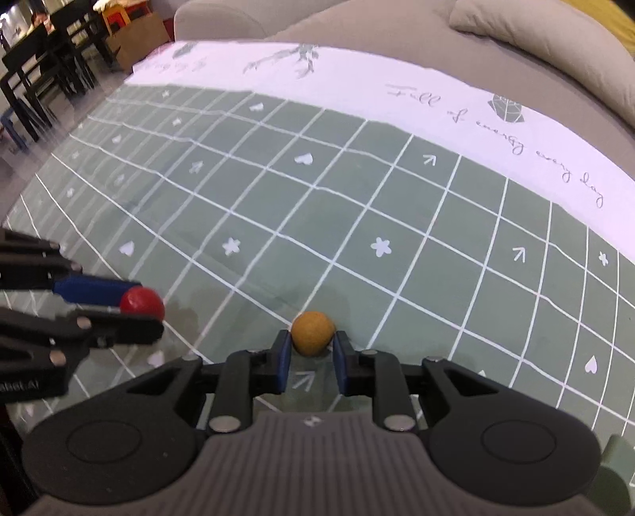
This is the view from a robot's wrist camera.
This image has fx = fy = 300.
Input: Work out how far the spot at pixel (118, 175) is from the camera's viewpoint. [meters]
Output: Roughly 0.277 m
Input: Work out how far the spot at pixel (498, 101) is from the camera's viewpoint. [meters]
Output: Roughly 0.260 m
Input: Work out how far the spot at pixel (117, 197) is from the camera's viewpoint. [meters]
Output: Roughly 0.260 m
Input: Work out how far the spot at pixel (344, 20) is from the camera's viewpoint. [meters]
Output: Roughly 0.398 m
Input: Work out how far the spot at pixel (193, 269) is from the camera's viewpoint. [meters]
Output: Roughly 0.210 m
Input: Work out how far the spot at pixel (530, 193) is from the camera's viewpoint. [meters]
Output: Roughly 0.203 m
